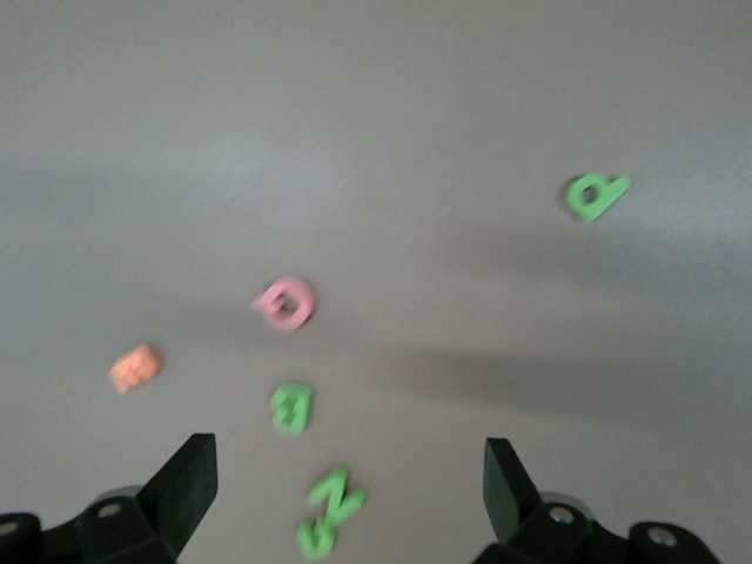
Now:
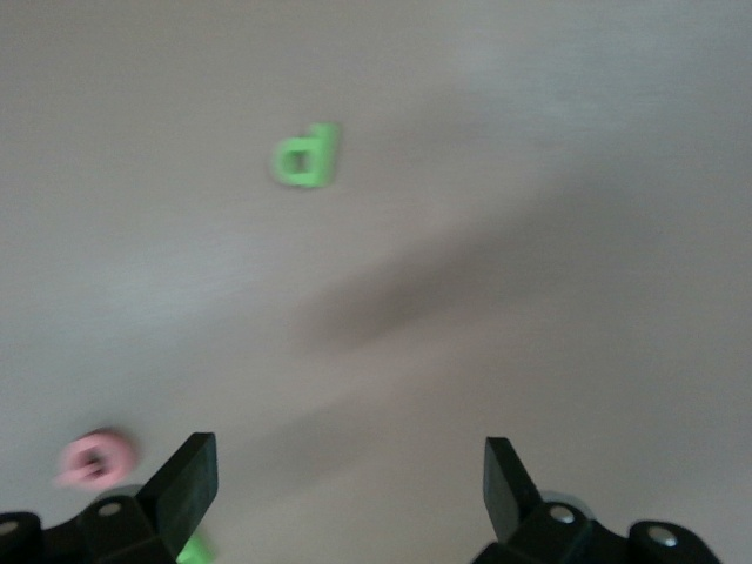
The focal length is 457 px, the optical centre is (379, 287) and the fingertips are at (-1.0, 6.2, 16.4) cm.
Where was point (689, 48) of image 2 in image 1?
out of view
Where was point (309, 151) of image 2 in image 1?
[601, 192]
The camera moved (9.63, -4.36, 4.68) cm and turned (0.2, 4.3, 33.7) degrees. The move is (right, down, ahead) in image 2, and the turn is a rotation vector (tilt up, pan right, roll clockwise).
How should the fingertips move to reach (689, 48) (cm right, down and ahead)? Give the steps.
Same point in image 1: out of view, so can't triangulate
Depth by eye: about 23.6 cm
Right of the camera: about 16.2 cm
Down from the camera: about -12.5 cm
Offset = (right, down, depth) - fingertips = (16.2, -12.5, 23.6) - (-1.0, 6.2, 16.4) = (17.2, -18.7, 7.2) cm
If I closed now, would that point be between the fingertips? no
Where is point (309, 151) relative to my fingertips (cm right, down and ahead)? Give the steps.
Same point in image 1: (601, 192)
Lens distortion: small
Corrected for the turn = (601, 192) rotated by (-0.2, -4.3, -33.7) degrees = (476, 101)
Parallax in x = 476 - 309 = 167 px
Pixels from centre = 476 - 379 = 97 px
Depth = (focal length * move right - pixels from centre * move ahead) / parallax = (457 * 9.63 - 97 * 4.68) / 167 = (4400.91 - 453.96) / 167 = 3946.95 / 167 = 23.6 cm
Right of the camera = (x - centre x) * depth / focal length = (309 - 379) * 23.6 / 457 = -3.6 cm
Down from the camera = (y - centre y) * depth / focal length = (151 - 287) * 23.6 / 457 = -7.0 cm
Offset = (right, down, depth) - fingertips = (-3.6, -7.0, 23.6) - (-1.0, 6.2, 16.4) = (-2.6, -13.2, 7.2) cm
If I closed now, would that point be between the fingertips? no
